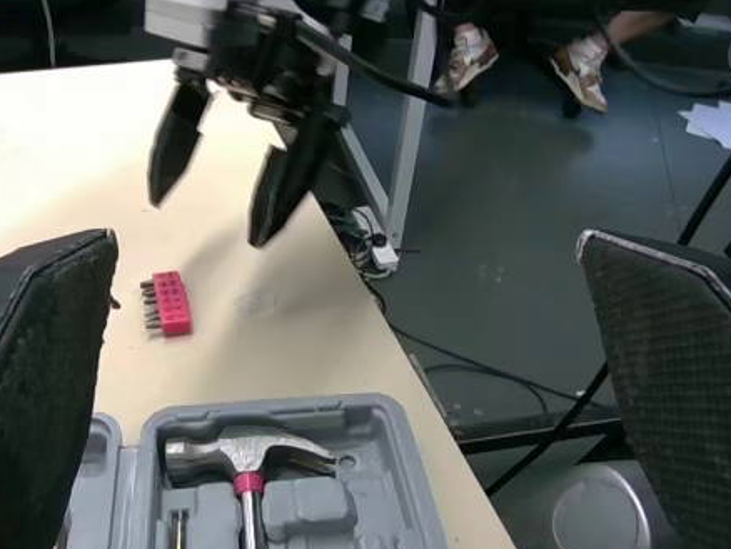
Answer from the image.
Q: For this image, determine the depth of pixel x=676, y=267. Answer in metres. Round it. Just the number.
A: 0.08
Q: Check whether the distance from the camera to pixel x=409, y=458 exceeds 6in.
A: Yes.
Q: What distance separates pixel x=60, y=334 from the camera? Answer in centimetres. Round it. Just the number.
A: 7
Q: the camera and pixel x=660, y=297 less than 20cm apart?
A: Yes.
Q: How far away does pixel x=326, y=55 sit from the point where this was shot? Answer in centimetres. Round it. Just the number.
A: 34
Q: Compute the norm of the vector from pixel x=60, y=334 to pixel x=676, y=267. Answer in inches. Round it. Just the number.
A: 3
